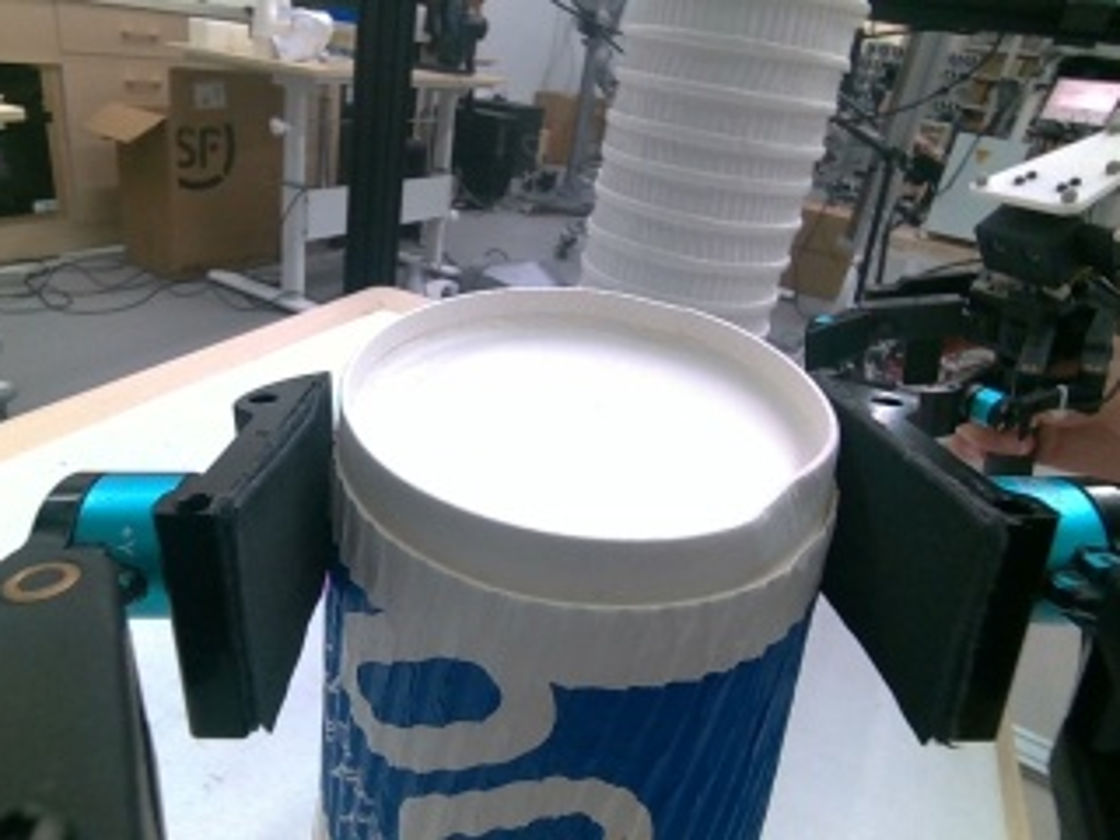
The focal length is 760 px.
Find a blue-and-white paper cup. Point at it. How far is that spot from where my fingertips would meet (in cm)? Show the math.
Where the fingertips would meet: pixel (562, 469), depth ≈ 11.4 cm
Blue-and-white paper cup: pixel (586, 442), depth ≈ 9.1 cm
Forward = object depth - fingertip depth = 9.1 - 11.4 = -2.3 cm
Right of the fingertips ≈ 0.1 cm
Down from the fingertips ≈ -0.5 cm
Total distance = √(forward² + right² + down²) = √((-2.3)² + 0.1² + (-0.5)²) = 2.4 cm
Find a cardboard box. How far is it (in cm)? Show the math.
Location: (201, 148)
Edge pixels: (181, 67), (193, 274)
Span in the image = √((193 - 181)² + (274 - 67)²) = 207 px
Physical span ≈ 62.7 cm
Distance from the camera = focal length · physical span / span in the image = 760 · 62.7 / 207 = 230.2 cm
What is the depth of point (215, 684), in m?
0.075
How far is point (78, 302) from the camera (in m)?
2.227
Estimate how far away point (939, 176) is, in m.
4.820
